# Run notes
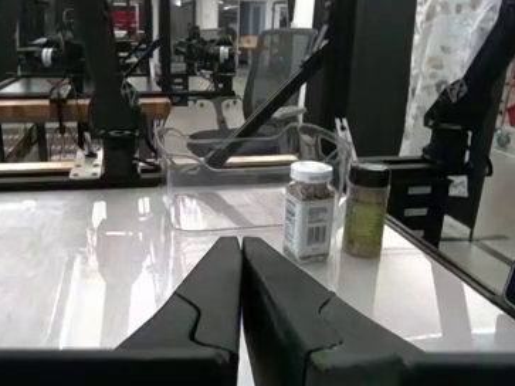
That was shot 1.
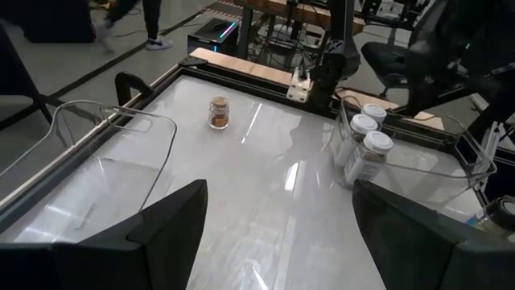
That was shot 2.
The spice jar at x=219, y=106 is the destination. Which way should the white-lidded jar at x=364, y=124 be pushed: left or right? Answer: left
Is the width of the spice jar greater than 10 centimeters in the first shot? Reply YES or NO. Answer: NO
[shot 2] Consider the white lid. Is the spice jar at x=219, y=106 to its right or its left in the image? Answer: left
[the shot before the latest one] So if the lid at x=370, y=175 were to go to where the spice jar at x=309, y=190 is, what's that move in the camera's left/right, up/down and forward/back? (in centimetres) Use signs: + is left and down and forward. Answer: [7.2, 1.7, -1.2]
